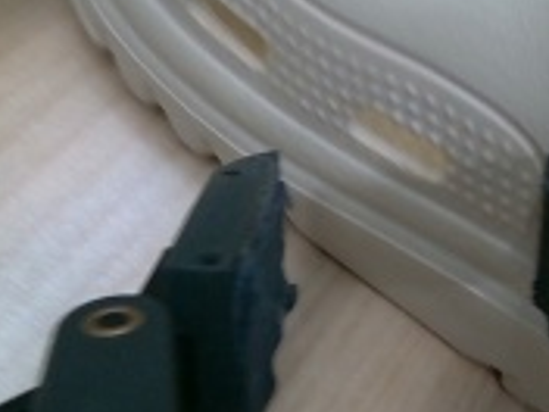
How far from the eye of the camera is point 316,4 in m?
0.117

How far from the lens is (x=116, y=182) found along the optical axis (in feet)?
0.470

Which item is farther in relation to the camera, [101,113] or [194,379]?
[101,113]

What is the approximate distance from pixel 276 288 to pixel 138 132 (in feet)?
0.222

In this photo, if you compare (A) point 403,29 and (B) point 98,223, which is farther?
(B) point 98,223

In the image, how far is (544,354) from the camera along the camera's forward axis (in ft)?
0.377

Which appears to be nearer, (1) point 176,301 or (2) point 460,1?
(1) point 176,301

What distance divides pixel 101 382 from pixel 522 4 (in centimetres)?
8.5

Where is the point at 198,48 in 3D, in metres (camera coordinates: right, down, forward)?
(-0.014, -0.031, 0.133)

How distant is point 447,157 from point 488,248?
0.060 feet

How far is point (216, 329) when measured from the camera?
2.95 inches

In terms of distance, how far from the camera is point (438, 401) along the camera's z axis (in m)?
0.138

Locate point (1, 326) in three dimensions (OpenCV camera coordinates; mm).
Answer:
(-49, 22, 129)

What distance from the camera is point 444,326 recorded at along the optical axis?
0.138 meters

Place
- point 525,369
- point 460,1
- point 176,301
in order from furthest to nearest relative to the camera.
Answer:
point 525,369 > point 460,1 > point 176,301

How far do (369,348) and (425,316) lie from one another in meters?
0.013

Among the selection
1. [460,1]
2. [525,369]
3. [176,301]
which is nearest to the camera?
[176,301]

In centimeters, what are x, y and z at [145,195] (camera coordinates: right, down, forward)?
(-2.6, -0.2, 14.3)

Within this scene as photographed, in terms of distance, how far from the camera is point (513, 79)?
105 mm

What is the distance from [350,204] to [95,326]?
0.069m

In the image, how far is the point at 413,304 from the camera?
140 mm

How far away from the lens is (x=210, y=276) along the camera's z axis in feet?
0.242
